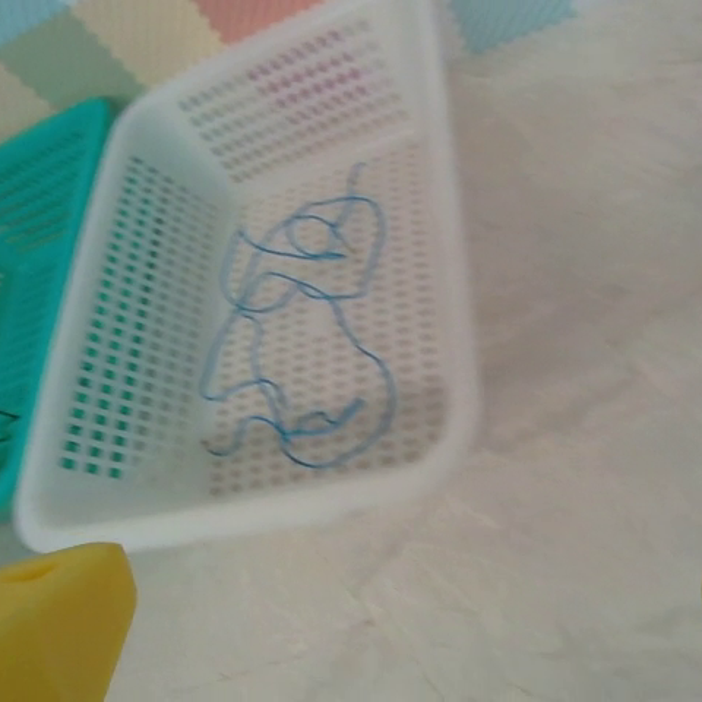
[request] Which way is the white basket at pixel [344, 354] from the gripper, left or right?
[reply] left
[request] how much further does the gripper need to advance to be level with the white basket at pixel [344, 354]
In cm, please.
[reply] 27.9
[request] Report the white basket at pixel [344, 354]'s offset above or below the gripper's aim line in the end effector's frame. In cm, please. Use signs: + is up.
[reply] -10.0
